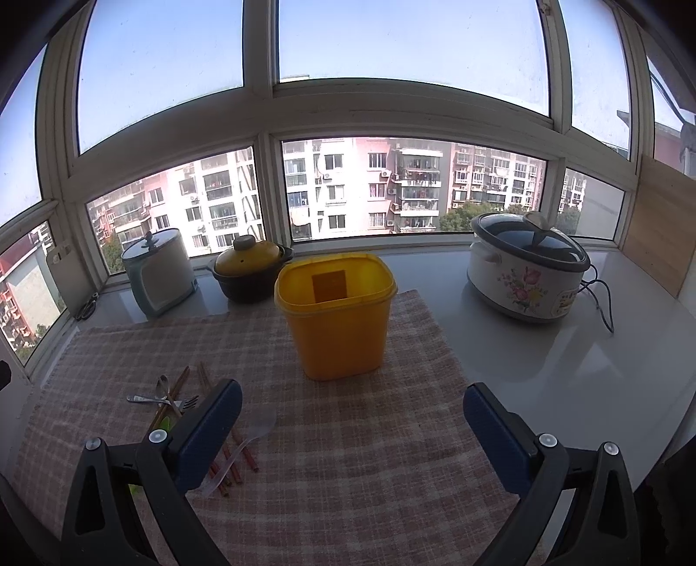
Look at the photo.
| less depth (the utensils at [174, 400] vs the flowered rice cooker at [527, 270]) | utensils |
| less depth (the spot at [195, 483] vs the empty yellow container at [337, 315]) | spot at [195, 483] |
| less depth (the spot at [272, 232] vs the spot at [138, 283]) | spot at [138, 283] |
